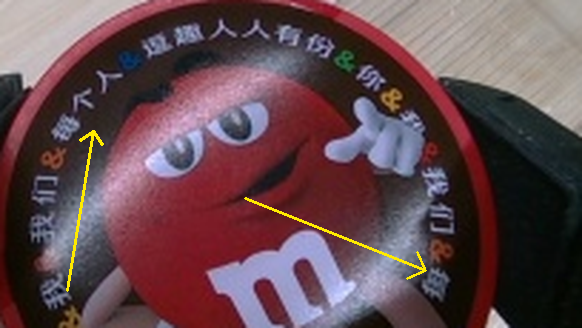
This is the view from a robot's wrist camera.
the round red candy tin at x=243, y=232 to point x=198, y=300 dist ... 10mm
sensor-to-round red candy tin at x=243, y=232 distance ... 82mm
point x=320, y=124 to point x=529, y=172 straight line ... 27mm
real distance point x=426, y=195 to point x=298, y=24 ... 29mm
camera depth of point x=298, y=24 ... 87mm
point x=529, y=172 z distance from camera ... 86mm
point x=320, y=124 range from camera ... 86mm
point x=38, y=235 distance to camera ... 77mm
